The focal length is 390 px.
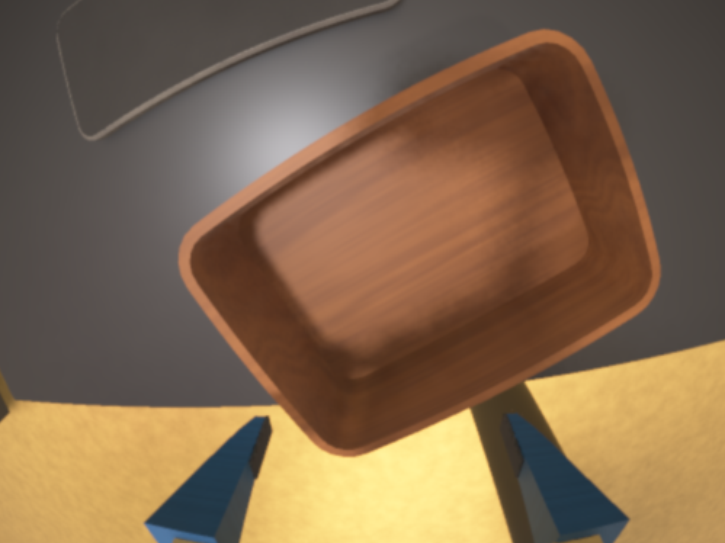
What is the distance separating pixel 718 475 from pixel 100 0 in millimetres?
2703

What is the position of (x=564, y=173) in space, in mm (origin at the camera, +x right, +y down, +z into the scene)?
(86, -43, 150)

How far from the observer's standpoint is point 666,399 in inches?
44.41

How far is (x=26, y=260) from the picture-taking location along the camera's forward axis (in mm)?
172

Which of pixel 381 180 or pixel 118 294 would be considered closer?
pixel 381 180

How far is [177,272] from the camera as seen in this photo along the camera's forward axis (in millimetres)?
172

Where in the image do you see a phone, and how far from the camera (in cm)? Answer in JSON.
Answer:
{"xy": [207, 19], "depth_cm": 12.9}

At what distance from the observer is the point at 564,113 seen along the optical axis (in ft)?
0.398

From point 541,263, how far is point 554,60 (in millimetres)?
90

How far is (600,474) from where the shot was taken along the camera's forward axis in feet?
4.090

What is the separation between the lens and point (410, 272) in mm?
166

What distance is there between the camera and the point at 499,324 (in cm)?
15.8

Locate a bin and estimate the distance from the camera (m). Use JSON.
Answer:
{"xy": [432, 247], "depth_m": 0.163}

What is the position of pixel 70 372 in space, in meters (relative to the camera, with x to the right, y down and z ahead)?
(-0.185, 0.060, 0.195)

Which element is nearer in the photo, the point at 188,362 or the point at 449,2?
the point at 449,2

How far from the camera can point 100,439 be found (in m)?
1.246

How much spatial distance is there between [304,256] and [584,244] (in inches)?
4.97

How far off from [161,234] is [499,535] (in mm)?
1801
